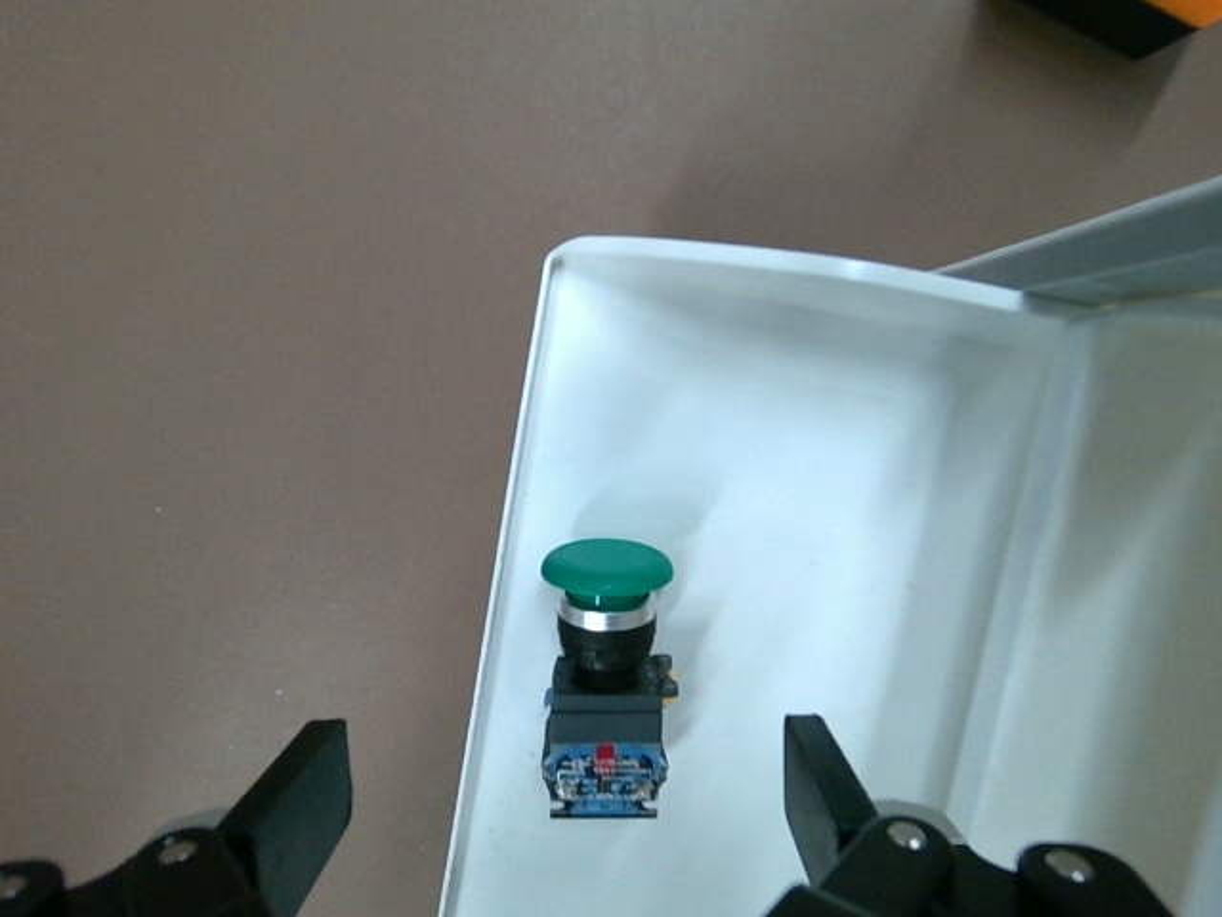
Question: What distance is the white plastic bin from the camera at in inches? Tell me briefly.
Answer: 9.4 inches from the camera.

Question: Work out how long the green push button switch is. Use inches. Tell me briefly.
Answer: Estimated 1.5 inches.

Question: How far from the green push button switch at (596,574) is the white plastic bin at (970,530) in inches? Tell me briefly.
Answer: Just about 4.9 inches.

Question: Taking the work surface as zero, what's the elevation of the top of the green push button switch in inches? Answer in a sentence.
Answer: It reaches 4.5 inches.

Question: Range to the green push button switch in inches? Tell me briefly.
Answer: About 8.4 inches from the camera.

